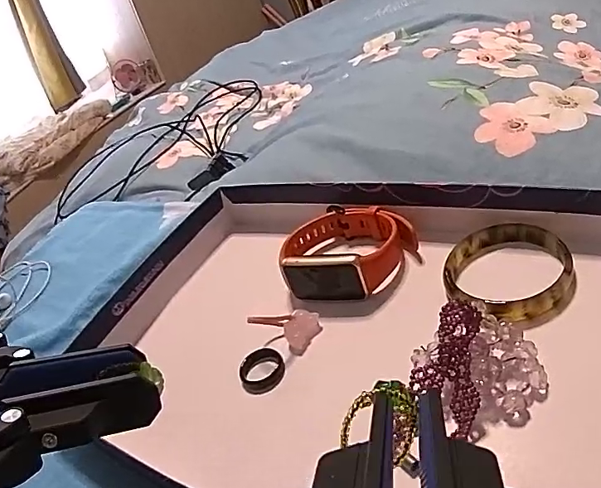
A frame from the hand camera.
I'm trying to figure out if the point at (329, 358) or the point at (338, 224) is closer to the camera. Which?
Answer: the point at (329, 358)
For this image, determine the depth of the point at (188, 299). (Unit: meters)
Answer: 0.312 m
Judging by depth only, is the point at (327, 320) nearer to the viewer than the point at (39, 451)? (yes/no)
Answer: no
The point at (34, 199) is how far from the camera (meters)?
Answer: 2.000 m
In this picture, how far from the camera is the point at (58, 284) (meters)?
Answer: 0.409 m
